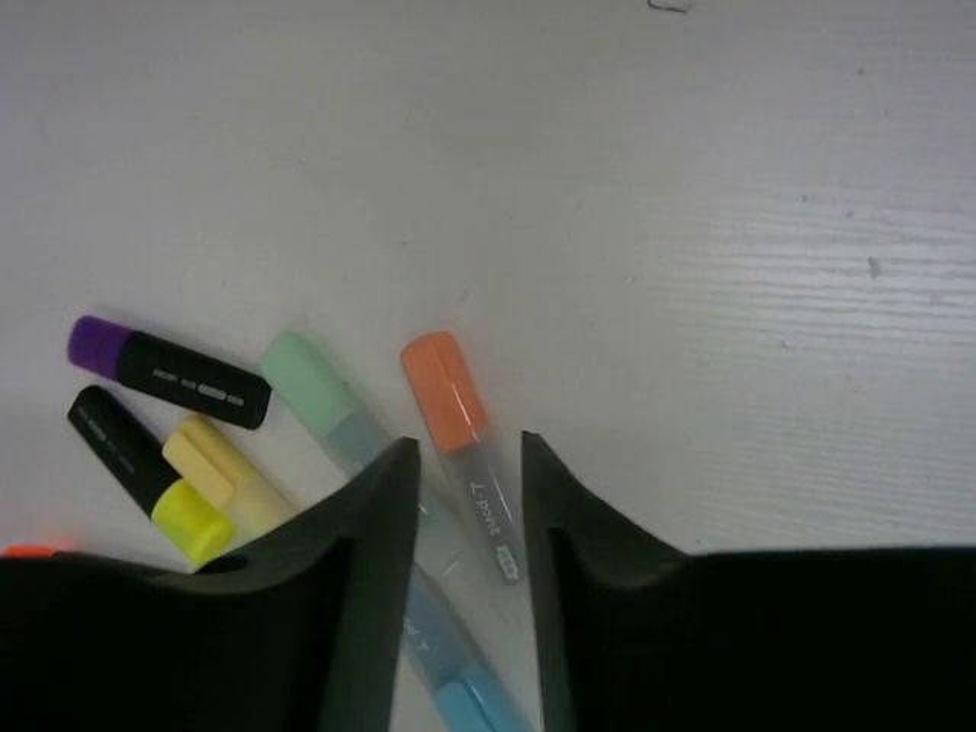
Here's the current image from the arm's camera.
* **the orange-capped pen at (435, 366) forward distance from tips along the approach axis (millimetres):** 66
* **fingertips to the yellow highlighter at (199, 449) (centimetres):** 16.4
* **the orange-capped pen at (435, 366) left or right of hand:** left
